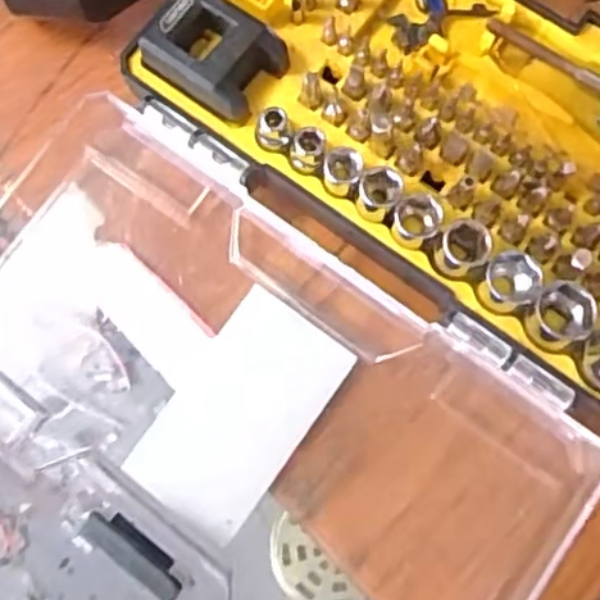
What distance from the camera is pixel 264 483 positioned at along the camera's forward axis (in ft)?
0.782

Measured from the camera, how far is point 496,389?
0.241 metres

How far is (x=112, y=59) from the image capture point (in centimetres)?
26.3

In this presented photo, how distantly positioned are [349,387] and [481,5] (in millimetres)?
133

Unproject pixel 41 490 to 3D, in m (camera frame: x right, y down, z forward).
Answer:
(-0.310, 0.220, 0.944)

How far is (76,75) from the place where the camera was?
0.262m

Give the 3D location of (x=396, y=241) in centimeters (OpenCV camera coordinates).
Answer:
(2.9, -1.9, 23.0)

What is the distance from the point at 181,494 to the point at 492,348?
10.1 cm

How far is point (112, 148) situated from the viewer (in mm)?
249

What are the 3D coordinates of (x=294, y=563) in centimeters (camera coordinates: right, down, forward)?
(-0.2, 7.5, 23.7)

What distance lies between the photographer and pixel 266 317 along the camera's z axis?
0.796 ft

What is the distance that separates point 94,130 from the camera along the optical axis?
249 mm

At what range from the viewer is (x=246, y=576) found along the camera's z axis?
0.769ft

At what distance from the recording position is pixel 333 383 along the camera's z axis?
9.45 inches

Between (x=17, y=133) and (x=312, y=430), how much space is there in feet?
0.468
